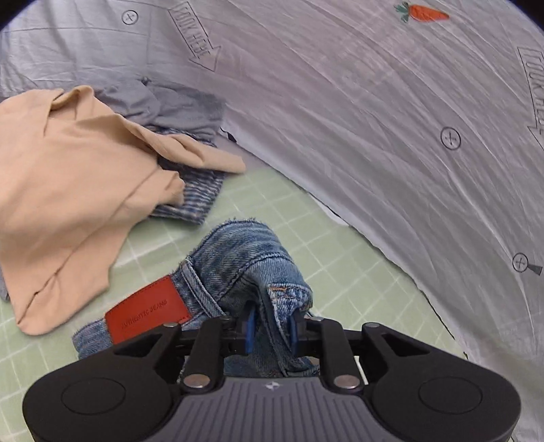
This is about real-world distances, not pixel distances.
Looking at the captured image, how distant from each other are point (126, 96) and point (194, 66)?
129mm

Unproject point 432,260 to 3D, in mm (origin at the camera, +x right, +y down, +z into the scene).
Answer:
(221, 15, 300)

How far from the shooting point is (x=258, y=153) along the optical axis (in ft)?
1.240

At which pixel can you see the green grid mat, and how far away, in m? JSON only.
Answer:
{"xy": [339, 272], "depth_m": 0.304}

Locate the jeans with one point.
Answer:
[238,258]

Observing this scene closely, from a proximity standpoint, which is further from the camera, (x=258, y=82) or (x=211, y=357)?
(x=258, y=82)

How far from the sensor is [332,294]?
0.284 m

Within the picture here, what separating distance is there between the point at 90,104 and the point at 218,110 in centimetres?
21.1

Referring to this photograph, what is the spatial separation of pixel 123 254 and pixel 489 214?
0.417 metres

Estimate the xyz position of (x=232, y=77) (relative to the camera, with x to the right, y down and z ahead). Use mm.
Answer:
(-60, -267, 328)

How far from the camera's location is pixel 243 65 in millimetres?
306

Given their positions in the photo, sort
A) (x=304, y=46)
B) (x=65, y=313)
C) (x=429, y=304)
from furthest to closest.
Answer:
(x=429, y=304), (x=304, y=46), (x=65, y=313)

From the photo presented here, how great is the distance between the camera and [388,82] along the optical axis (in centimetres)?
23.4

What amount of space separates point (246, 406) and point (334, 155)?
33.4 cm

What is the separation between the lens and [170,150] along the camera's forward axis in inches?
10.13

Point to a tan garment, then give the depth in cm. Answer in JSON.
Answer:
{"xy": [68, 176], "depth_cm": 17.6}

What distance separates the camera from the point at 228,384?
0.198 ft

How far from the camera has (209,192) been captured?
11.34 inches

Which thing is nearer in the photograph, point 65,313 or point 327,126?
point 65,313

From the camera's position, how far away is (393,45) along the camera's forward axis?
0.202 m
